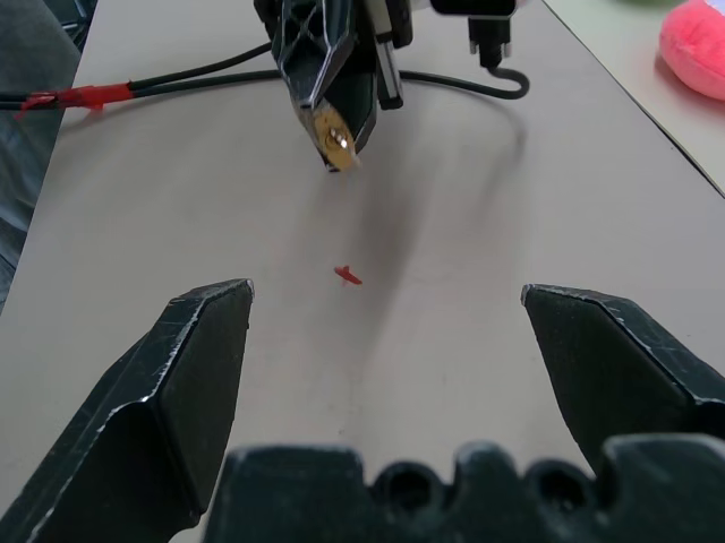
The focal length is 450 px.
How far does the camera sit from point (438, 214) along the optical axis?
25.2cm

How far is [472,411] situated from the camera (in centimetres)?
18.5

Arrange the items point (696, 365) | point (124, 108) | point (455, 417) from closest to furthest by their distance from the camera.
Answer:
point (696, 365) → point (455, 417) → point (124, 108)

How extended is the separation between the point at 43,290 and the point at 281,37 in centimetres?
18.8

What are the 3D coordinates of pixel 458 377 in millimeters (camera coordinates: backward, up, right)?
(-195, -46, 44)

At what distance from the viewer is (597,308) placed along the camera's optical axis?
75 mm

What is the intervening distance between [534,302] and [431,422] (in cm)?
10.2

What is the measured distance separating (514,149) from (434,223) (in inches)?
3.30

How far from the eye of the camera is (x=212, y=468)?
72mm

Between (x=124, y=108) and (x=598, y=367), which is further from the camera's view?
(x=124, y=108)

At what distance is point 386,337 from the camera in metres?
0.209

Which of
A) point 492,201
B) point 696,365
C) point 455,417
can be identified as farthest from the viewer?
point 492,201

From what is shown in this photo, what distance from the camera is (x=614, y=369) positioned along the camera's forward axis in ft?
0.233

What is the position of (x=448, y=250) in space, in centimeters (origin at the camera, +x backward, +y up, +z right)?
(-23.6, 1.1, 4.8)

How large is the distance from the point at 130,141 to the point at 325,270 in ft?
0.576

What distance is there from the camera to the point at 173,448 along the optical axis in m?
0.061

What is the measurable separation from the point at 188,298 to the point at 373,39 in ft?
0.482

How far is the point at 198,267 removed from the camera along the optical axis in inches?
9.24

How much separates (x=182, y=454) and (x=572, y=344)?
69 mm

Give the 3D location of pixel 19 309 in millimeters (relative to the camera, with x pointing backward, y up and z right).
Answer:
(-224, -19, -171)

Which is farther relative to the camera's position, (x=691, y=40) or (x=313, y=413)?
(x=691, y=40)

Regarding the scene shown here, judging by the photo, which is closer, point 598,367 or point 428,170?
point 598,367

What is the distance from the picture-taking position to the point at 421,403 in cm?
18.9
